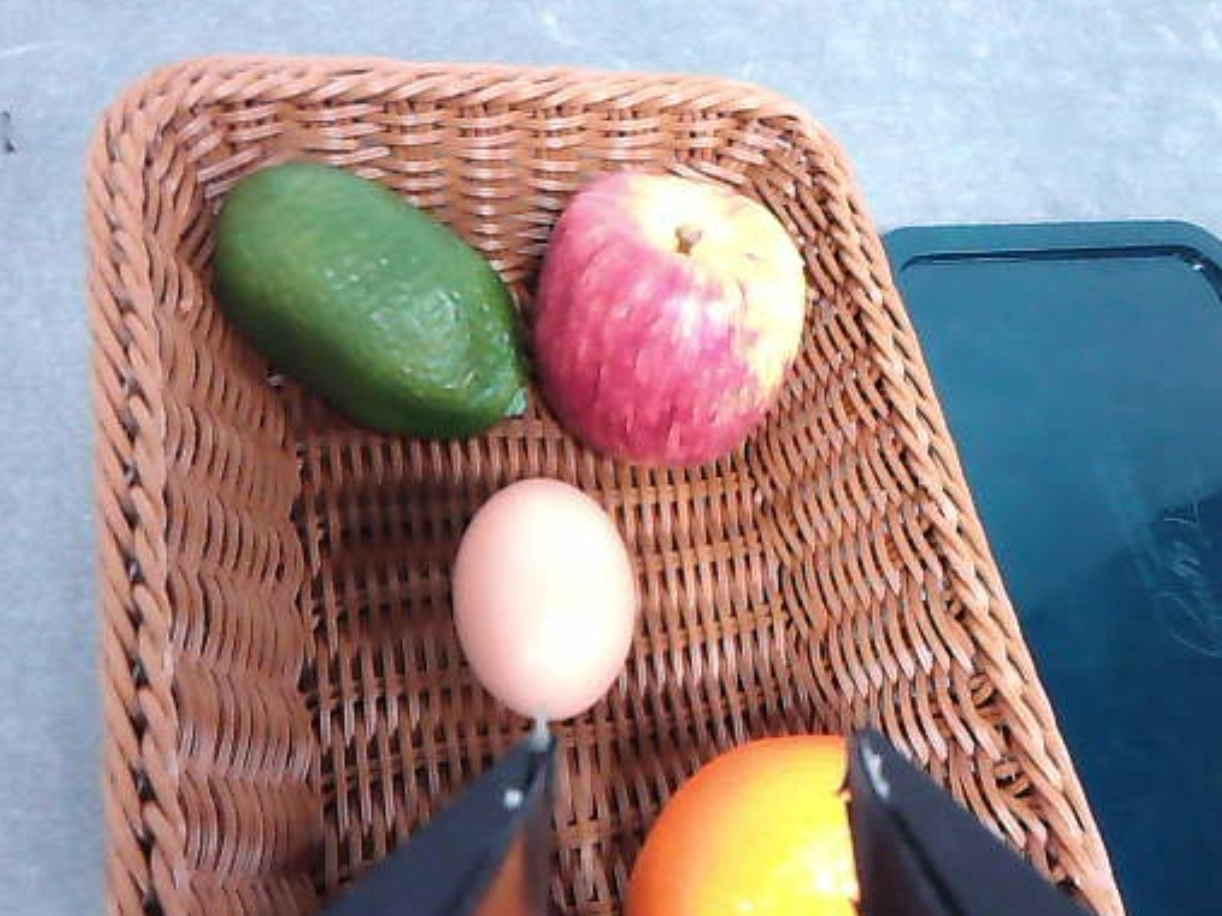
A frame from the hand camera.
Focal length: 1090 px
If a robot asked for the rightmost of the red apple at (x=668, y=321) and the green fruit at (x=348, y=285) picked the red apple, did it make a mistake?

no

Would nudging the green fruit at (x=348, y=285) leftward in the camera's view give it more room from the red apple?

yes

